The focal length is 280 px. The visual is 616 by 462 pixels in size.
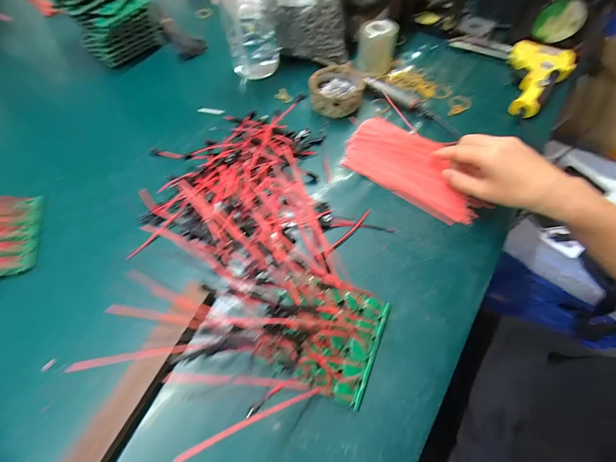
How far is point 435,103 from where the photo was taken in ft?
1.53

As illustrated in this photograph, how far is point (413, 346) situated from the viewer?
297 millimetres

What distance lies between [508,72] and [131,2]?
2.211 ft

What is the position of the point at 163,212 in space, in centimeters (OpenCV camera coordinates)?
(-18.8, -2.4, 36.8)

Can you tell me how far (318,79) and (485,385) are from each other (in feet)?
1.69

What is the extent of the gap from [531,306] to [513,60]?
74.9 cm

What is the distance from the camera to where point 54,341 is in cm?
31.4

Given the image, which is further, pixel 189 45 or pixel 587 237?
pixel 189 45

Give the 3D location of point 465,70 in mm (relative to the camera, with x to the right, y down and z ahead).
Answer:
(287, -294, 515)

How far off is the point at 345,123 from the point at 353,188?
13.0 cm

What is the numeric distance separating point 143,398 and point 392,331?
0.26 m

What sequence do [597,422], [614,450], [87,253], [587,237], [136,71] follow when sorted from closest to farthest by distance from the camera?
[614,450] < [597,422] < [587,237] < [87,253] < [136,71]

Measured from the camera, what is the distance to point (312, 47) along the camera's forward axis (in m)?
0.50

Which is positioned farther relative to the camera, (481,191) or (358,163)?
(358,163)

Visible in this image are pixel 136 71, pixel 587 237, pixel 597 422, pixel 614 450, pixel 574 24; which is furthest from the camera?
pixel 136 71

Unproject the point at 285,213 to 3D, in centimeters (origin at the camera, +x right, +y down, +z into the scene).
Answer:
(-2.9, -2.3, 36.3)

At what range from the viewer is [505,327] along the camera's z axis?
478 mm

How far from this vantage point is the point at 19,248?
348 mm

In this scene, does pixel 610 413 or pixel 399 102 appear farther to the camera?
pixel 399 102

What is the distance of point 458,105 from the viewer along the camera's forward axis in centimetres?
46.6

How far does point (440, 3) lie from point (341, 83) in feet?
1.04

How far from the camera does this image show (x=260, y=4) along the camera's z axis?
19.70 inches

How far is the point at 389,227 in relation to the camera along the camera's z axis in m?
0.36
